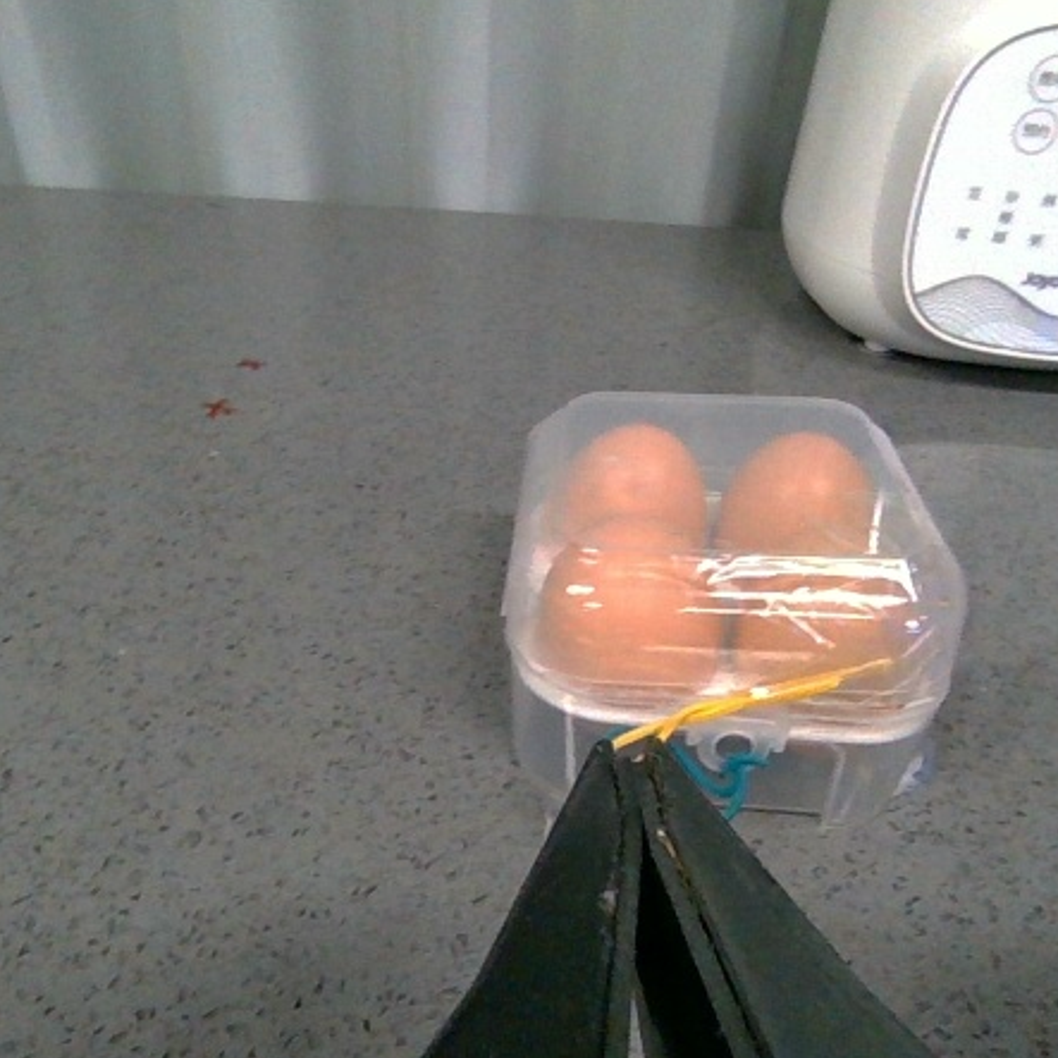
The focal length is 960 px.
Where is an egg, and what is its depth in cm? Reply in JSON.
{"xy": [634, 471], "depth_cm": 24.1}
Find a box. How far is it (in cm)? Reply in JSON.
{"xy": [681, 603], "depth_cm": 20.7}
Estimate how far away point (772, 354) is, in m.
0.47
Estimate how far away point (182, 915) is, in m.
0.19
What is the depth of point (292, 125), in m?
0.65
